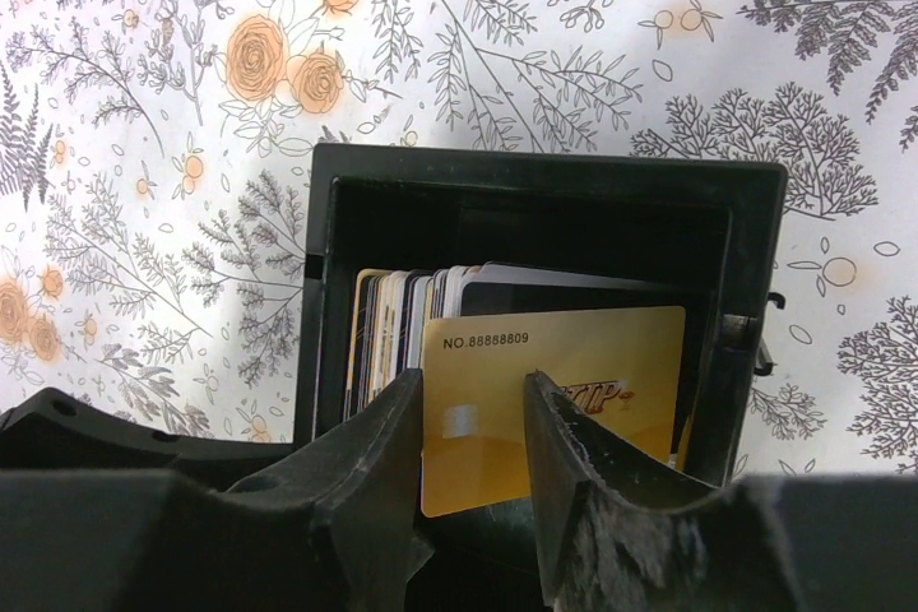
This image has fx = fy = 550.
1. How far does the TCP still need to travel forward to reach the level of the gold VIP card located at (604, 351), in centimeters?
0.7 centimetres along the approach axis.
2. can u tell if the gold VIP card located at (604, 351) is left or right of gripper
Pretty sure it's right.
